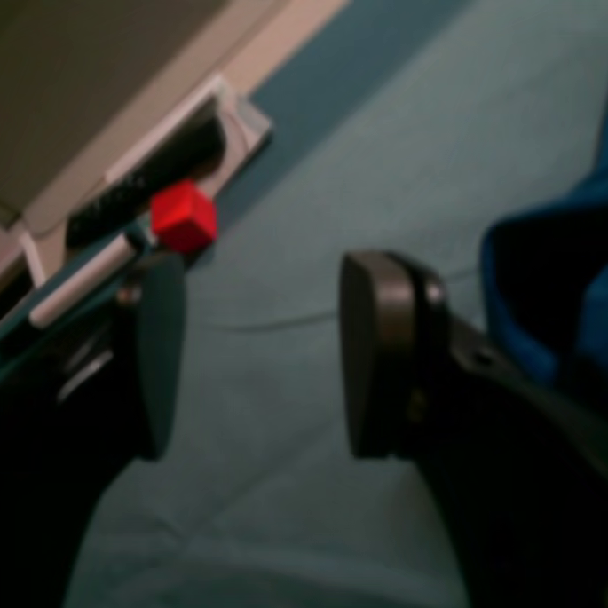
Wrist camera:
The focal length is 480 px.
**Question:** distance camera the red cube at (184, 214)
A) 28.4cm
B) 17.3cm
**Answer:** A

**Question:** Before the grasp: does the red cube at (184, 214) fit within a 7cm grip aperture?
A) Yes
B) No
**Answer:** A

